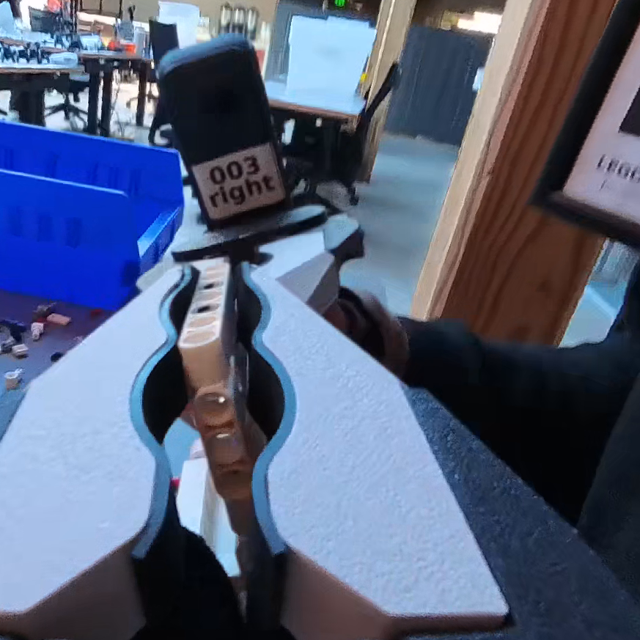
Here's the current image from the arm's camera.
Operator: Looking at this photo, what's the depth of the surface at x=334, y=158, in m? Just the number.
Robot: 3.595
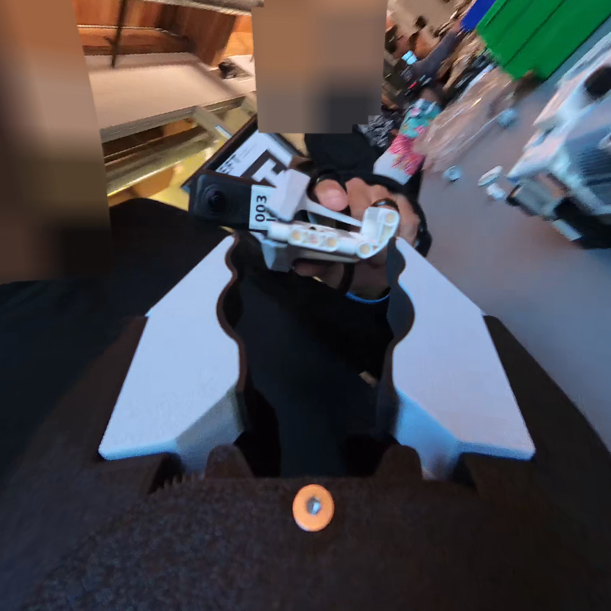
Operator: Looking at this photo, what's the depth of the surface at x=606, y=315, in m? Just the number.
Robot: 0.147
